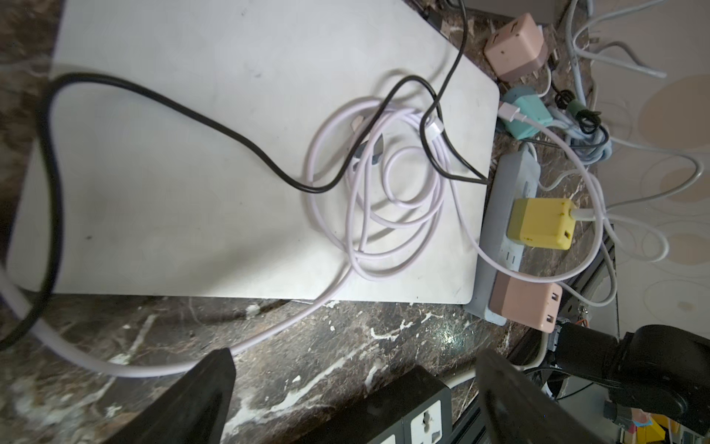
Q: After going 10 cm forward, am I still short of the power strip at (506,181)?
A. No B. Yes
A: B. Yes
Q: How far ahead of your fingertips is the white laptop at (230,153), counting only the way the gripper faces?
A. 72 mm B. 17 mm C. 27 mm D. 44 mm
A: A. 72 mm
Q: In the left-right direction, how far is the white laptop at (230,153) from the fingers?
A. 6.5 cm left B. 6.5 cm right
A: A. 6.5 cm left
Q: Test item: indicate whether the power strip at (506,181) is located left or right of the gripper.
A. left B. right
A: B. right
